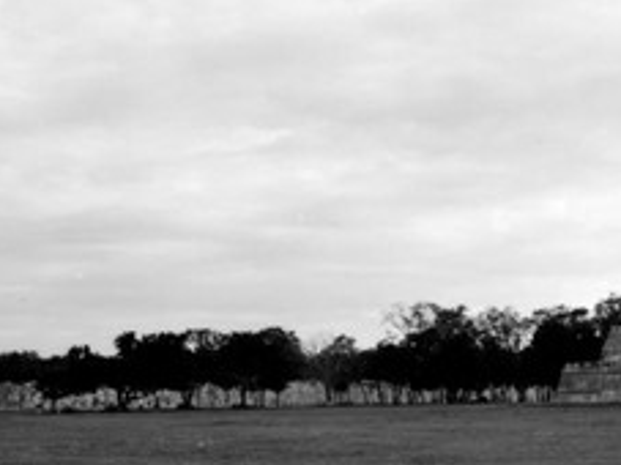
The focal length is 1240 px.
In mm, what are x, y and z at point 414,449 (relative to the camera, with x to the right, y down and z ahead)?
(945, 1924, 11053)

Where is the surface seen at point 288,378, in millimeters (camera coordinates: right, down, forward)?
(-1108, 9032, 78385)

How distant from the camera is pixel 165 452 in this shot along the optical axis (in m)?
11.7

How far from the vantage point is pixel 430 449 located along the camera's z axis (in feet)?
36.0

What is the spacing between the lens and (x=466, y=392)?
76139 mm

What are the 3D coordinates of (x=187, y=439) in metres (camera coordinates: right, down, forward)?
(-1.37, 2.38, 14.90)

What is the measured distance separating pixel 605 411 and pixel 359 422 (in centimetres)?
417

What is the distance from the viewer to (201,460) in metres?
10.2

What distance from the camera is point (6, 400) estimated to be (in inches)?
2720

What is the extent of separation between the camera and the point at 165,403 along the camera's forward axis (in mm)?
72840

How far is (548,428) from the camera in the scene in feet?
49.2

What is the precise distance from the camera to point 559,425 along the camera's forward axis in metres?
15.7

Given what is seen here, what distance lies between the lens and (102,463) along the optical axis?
10.1 metres
